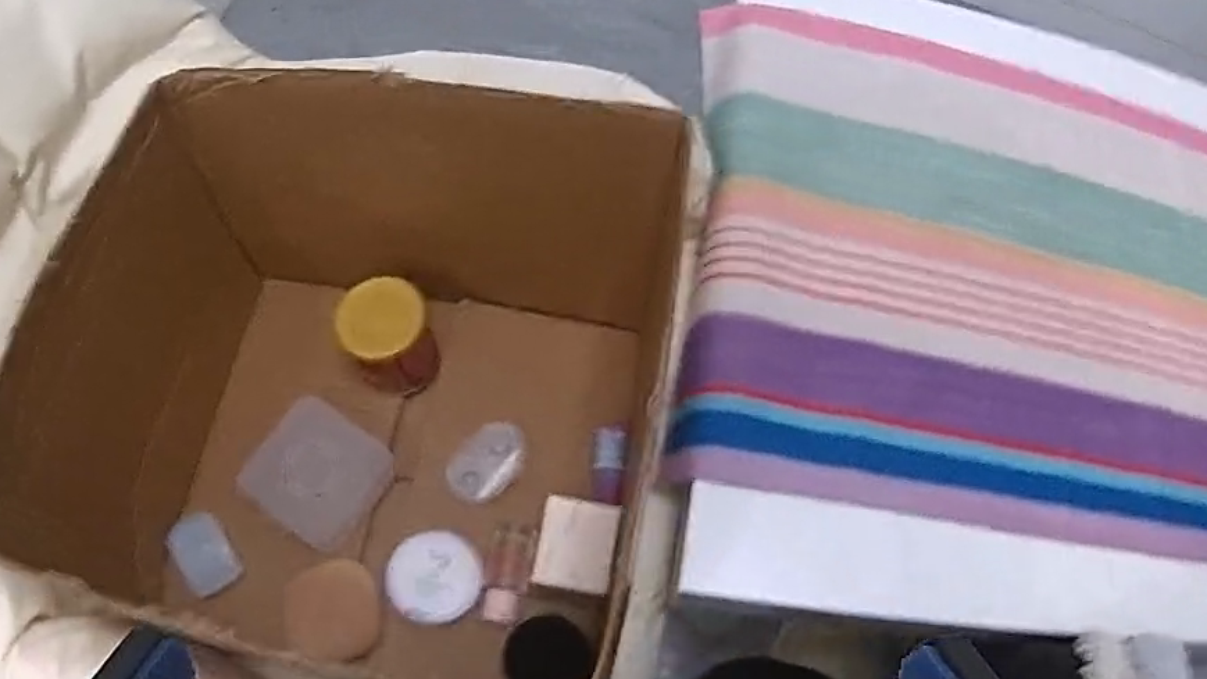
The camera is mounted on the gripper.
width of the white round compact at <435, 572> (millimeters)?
59 mm wide.
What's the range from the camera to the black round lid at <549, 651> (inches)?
I'd say 19.1 in.
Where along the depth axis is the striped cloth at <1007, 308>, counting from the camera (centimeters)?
The depth is 53.1 cm.
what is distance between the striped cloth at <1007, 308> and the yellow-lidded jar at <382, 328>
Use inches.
Somewhere around 16.6 in.
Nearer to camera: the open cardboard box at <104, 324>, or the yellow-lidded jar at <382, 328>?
Going with the open cardboard box.
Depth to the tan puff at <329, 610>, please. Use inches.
It's 19.4 in away.
